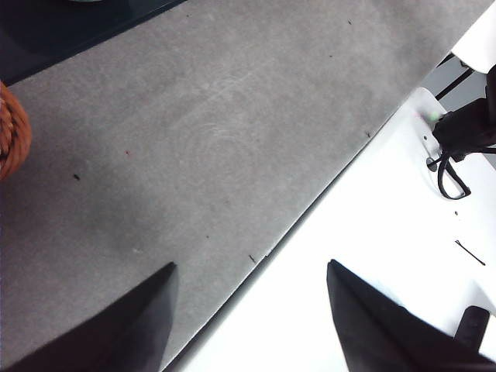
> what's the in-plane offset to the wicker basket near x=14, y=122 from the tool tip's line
left: 14.0 cm and up: 3.4 cm
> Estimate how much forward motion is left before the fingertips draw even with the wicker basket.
10.0 cm
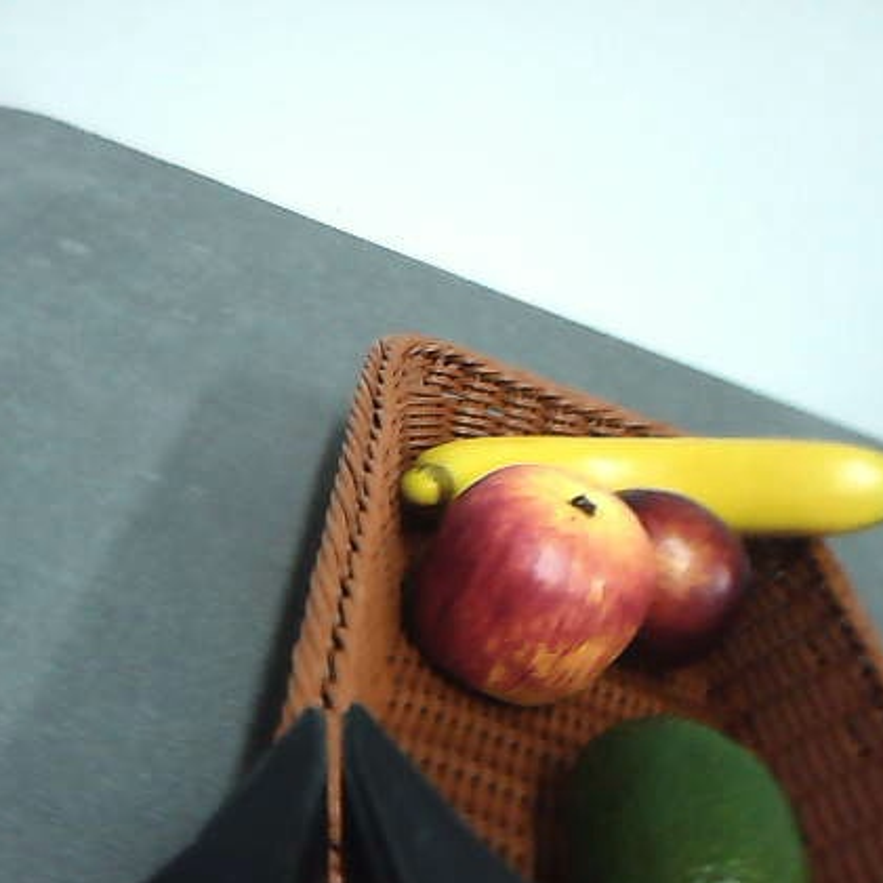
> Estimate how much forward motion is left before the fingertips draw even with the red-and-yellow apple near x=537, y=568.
14.7 cm
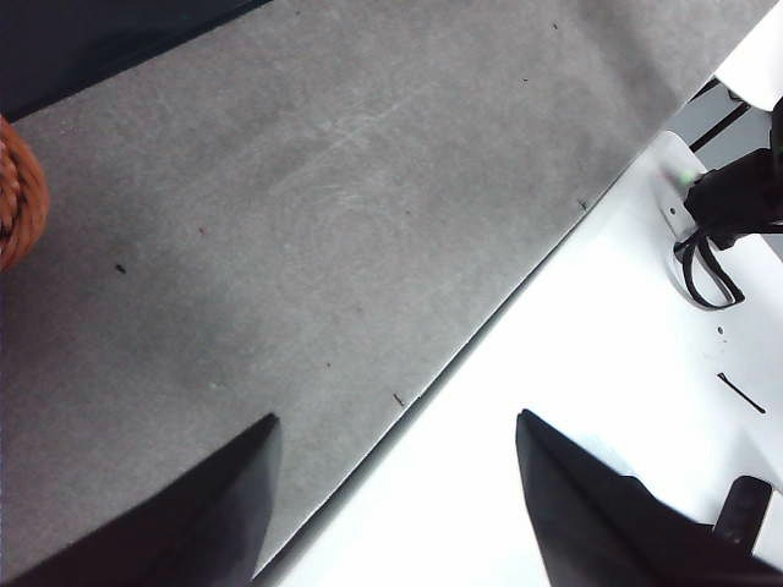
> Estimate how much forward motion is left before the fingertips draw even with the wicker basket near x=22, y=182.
9.9 cm
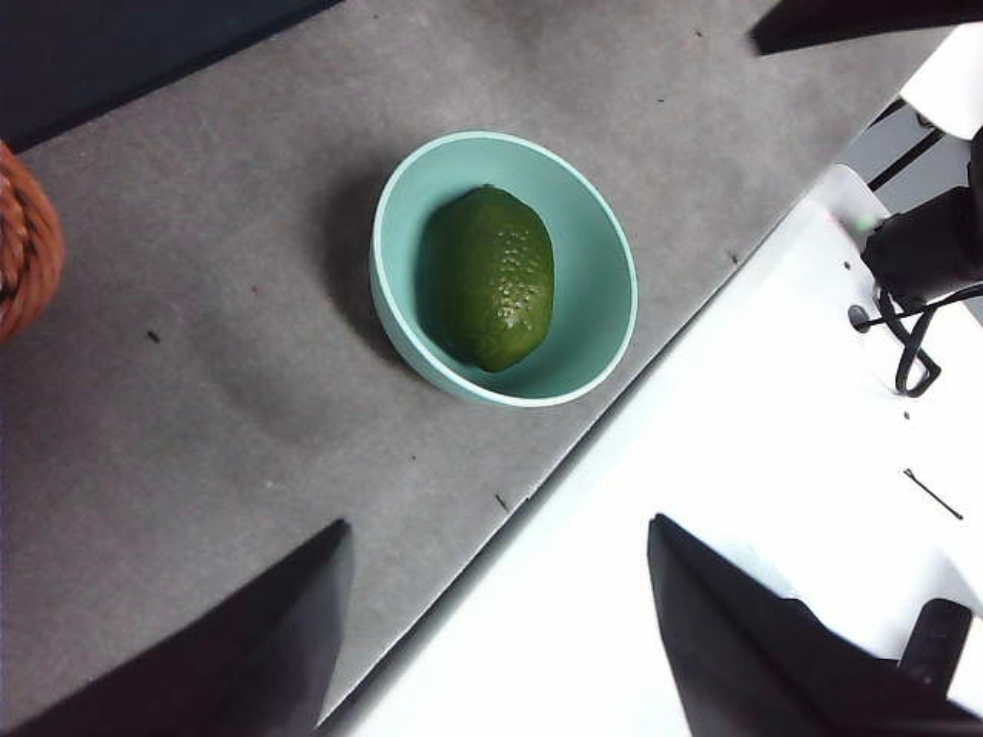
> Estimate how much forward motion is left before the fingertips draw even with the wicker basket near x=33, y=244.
9.8 cm
